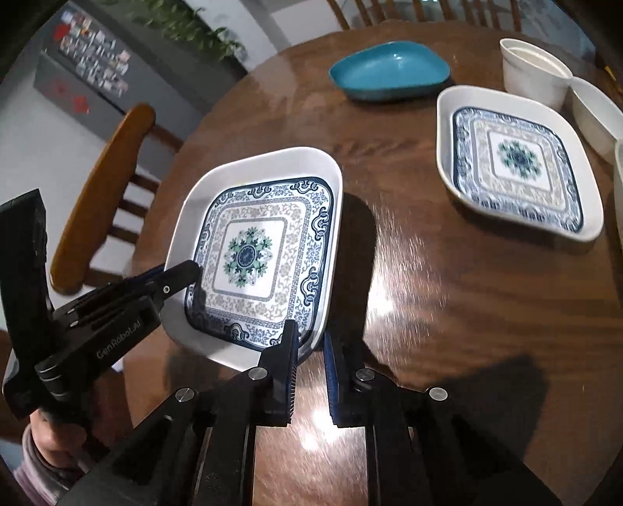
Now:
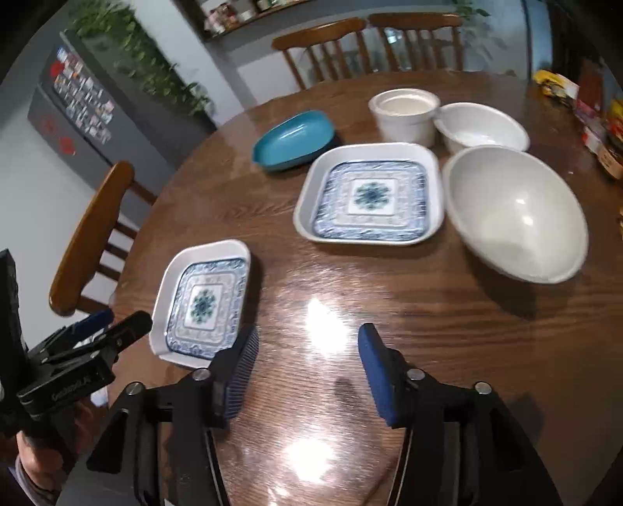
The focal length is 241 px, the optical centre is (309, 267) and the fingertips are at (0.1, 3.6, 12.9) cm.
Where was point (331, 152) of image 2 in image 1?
[455, 89]
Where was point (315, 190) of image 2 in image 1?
[448, 134]
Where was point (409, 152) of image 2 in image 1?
[546, 116]
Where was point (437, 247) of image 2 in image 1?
[595, 246]
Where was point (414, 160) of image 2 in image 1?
[549, 127]
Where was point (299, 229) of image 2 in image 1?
[447, 182]
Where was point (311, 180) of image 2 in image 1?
[441, 118]
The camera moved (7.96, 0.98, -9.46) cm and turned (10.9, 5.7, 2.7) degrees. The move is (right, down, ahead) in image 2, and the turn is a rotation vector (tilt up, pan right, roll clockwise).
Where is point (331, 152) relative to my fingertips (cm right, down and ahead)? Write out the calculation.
In image 1: (455, 89)
Lens distortion: too large to triangulate
Estimated depth ≈ 27.5 cm
Right of the camera ≈ 2.7 cm
Down from the camera ≈ -14.3 cm
Offset = (right, down, depth) - fingertips = (2.7, -14.3, 27.5) - (0.1, 3.6, 12.9) = (2.6, -17.9, 14.6) cm
Is that point where the fingertips would close? no
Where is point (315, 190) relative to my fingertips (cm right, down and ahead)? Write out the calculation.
In image 1: (448, 134)
Lens distortion: too large to triangulate
Estimated depth ≈ 26.9 cm
Right of the camera ≈ 0.7 cm
Down from the camera ≈ -8.8 cm
Offset = (right, down, depth) - fingertips = (0.7, -8.8, 26.9) - (0.1, 3.6, 12.9) = (0.6, -12.4, 14.0) cm
Is that point where the fingertips would close? no
